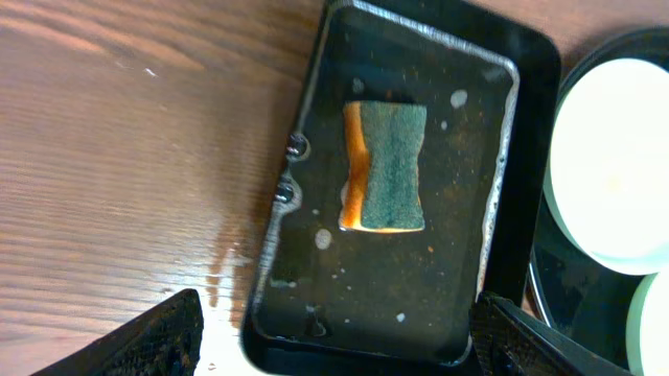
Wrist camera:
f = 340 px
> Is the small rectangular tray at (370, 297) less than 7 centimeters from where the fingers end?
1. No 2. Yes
1.
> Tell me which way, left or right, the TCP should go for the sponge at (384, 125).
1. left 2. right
2.
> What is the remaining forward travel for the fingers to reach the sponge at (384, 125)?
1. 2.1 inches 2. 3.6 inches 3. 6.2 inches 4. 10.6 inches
3.
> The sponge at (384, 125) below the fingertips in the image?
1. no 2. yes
1.
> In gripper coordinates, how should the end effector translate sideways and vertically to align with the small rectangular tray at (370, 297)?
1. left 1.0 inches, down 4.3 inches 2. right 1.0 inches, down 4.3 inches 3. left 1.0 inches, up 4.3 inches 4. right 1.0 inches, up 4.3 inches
2.
